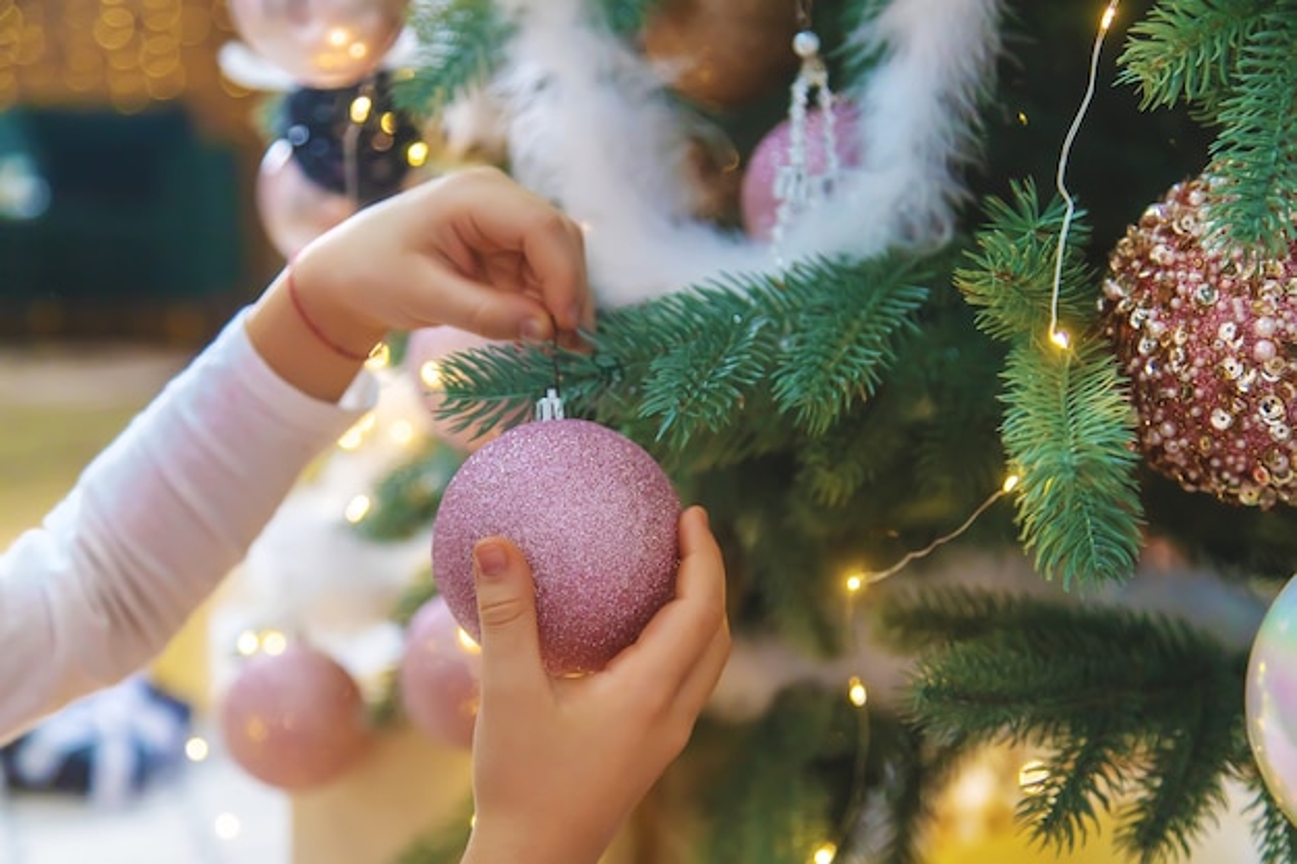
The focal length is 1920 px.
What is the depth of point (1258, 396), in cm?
54.4
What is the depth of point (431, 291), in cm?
66.6
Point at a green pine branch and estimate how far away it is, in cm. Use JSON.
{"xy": [715, 357], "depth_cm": 61.7}
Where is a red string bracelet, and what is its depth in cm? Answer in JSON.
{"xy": [315, 328], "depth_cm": 74.3}
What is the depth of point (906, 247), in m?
0.668
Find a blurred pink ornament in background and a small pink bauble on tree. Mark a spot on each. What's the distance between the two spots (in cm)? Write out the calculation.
Blurred pink ornament in background: pixel (440, 676), depth ≈ 81.4 cm
Small pink bauble on tree: pixel (566, 535), depth ≈ 55.1 cm
Gap in the image plane ≈ 9.8 cm
Depth gap = 81.4 − 55.1 = 26.3 cm
Total distance = √(gap in the image plane² + depth gap²) = √(9.8² + 26.3²) = 28.1 cm
